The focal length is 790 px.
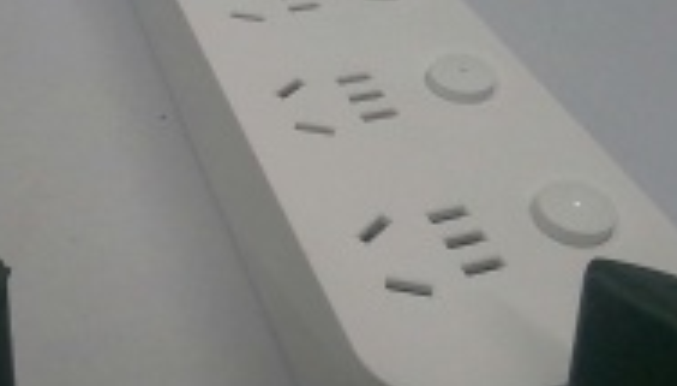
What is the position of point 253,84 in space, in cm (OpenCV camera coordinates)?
(-1.8, -2.3, 16.6)

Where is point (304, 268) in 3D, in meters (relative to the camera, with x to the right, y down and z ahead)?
(-0.006, 0.013, 0.135)

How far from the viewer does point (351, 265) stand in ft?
0.439

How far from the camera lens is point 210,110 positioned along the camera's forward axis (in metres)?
0.174

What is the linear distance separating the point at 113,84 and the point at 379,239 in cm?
10.5

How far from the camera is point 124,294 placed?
159mm

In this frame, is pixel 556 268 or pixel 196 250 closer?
pixel 556 268

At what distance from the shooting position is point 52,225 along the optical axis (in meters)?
0.170

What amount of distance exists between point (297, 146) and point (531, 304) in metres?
0.052

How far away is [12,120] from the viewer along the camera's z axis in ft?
0.635

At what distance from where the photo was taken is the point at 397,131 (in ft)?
0.527

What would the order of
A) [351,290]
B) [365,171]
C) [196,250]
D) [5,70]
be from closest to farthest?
[351,290] → [365,171] → [196,250] → [5,70]

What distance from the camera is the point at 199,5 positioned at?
0.186m

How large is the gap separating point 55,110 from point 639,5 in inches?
7.32

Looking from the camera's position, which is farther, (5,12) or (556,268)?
(5,12)

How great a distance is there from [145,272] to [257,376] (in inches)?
1.37

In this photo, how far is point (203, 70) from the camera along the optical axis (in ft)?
0.575

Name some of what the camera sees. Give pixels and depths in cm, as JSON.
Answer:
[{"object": "white power strip", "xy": [379, 131], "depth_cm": 16.0}]
